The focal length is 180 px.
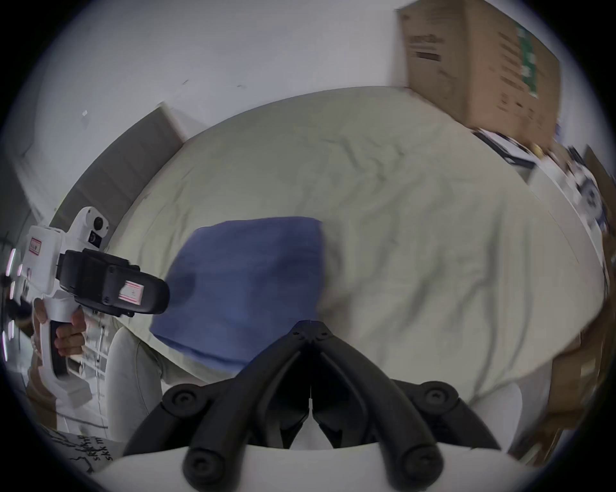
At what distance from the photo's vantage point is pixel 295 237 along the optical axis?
23.7 centimetres

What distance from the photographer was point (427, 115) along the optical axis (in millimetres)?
387

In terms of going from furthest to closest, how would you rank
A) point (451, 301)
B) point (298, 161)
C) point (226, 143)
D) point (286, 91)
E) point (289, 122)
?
1. point (286, 91)
2. point (226, 143)
3. point (289, 122)
4. point (298, 161)
5. point (451, 301)

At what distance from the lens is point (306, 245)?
226 mm

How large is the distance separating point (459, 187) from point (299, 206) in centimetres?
27.2

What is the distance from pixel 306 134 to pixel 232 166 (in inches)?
8.32

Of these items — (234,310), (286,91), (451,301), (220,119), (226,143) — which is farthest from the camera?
(220,119)

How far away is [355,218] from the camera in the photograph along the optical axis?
0.237 meters

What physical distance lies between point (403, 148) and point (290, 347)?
1.279ft

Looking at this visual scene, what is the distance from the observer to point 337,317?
17.6 cm

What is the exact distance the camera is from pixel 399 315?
16.1 cm

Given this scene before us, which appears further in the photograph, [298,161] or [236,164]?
[236,164]

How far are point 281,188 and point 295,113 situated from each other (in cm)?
46.2

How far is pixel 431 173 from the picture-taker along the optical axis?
0.251 m

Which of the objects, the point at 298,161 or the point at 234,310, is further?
the point at 298,161

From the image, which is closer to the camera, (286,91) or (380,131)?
(380,131)

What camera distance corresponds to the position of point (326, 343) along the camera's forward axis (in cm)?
7.8

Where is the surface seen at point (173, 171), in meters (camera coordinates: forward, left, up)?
(0.610, 0.586, 0.326)

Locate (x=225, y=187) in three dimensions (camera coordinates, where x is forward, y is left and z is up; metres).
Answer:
(0.368, 0.183, 0.132)

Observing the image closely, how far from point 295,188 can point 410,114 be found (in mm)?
457

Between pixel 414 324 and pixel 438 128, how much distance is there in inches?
19.19

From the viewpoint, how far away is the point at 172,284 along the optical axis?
8.63 inches

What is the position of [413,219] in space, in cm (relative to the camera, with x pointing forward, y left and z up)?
(21.5, -13.9, 3.5)
